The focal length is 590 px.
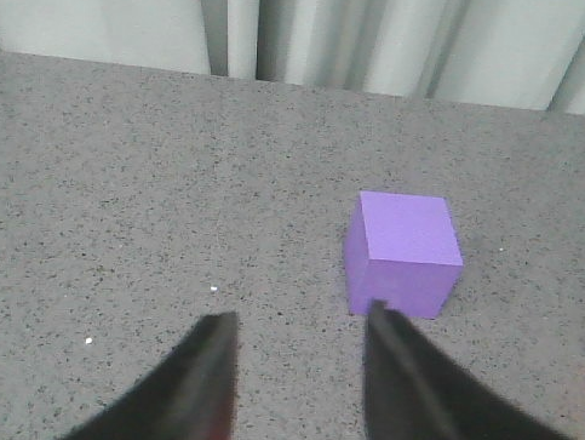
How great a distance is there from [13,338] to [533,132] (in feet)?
1.59

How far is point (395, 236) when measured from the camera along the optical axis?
1.242 ft

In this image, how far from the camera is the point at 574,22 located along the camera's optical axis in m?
0.54

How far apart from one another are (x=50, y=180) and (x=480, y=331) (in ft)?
1.10

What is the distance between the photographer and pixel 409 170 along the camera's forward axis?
0.52 meters

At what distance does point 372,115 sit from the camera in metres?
0.57

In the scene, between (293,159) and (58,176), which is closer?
(58,176)

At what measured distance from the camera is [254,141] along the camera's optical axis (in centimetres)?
51.9

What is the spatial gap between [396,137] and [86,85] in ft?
0.94

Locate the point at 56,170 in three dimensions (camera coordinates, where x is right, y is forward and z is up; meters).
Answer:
(-0.183, 0.463, 0.039)

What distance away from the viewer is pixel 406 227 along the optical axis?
0.39 meters

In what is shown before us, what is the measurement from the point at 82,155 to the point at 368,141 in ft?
0.81

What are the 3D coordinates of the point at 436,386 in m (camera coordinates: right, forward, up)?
(0.021, 0.086, -0.024)

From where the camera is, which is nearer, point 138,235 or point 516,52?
point 138,235

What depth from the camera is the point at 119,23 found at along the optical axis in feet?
1.80

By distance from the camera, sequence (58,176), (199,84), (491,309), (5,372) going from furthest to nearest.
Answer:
(199,84), (58,176), (491,309), (5,372)

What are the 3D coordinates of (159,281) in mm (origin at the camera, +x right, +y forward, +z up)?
(-90, 405, -42)

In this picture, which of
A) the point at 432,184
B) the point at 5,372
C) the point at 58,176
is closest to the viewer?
the point at 5,372

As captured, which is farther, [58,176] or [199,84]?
[199,84]

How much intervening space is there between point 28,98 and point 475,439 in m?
0.53

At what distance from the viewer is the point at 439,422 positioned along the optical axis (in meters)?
0.08

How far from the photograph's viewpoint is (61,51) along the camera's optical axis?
1.874 ft

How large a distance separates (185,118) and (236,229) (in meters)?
0.14
